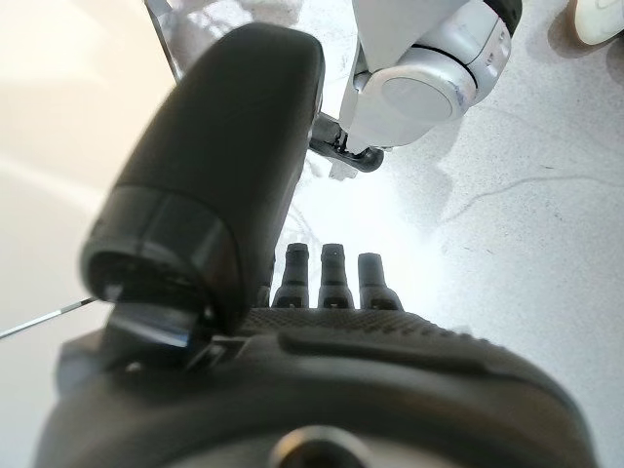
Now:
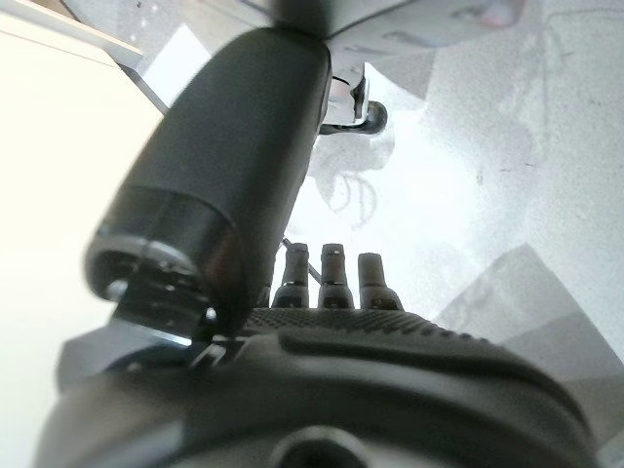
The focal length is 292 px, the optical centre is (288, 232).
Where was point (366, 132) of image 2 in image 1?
[358, 166]
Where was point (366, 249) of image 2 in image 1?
hidden
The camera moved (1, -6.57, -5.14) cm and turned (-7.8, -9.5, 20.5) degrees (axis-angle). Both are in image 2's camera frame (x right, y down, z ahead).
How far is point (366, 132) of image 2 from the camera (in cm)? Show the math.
Same point in image 1: (358, 166)
Lens distortion: small
Corrected for the turn = (358, 166) rotated by (7.8, 9.5, -20.5) degrees = (377, 87)
Parallax in y = 87 - 132 = -45 px
Pixels from centre = 87 - 232 = -145 px
Depth = (focal length · move down - pixels from centre · move ahead) / parallax = (292 · (-6.57) - (-145) · (-5.14)) / (-45) = (-1918.44 - 745.3) / (-45) = -2663.74 / (-45) = 59.2 cm
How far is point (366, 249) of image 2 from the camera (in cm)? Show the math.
Same point in image 1: hidden, so can't triangulate
Depth by eye ≈ 67.0 cm
